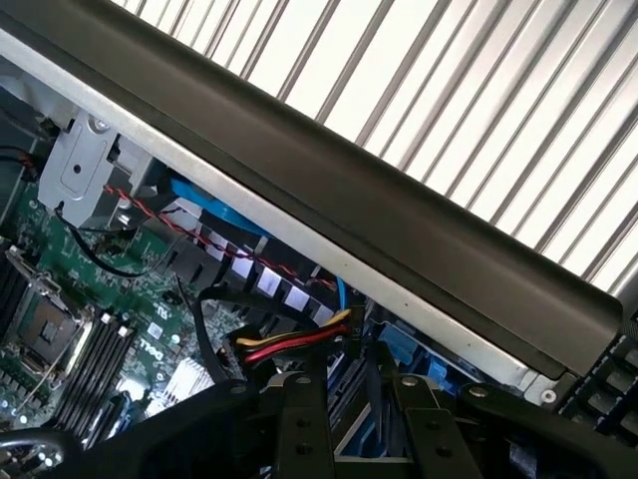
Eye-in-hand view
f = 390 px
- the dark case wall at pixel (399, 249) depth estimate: 15 centimeters
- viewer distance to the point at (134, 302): 36 centimeters
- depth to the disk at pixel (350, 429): 18 centimeters
